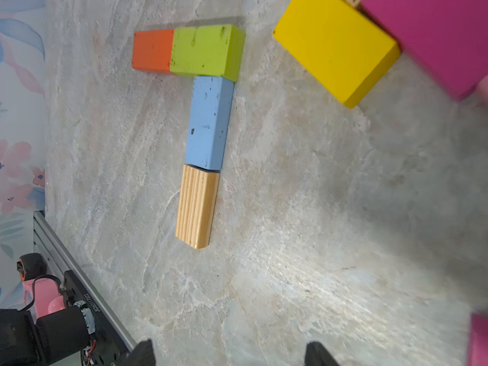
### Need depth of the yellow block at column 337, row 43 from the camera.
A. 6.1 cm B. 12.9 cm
B. 12.9 cm

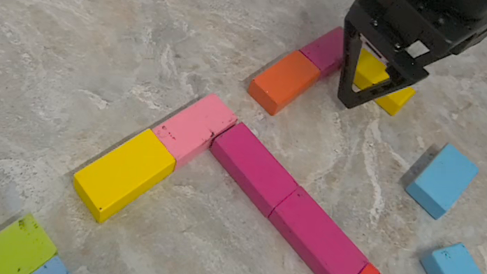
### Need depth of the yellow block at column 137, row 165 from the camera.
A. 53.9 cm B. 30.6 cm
B. 30.6 cm

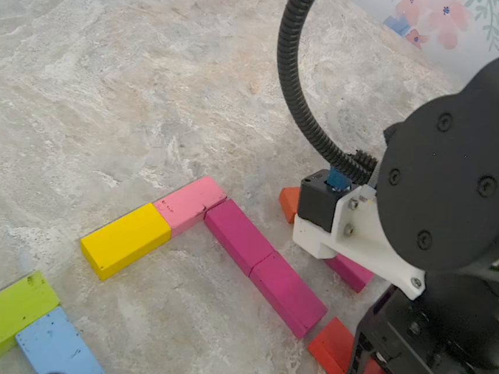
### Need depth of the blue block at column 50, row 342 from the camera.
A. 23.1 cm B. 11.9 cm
A. 23.1 cm

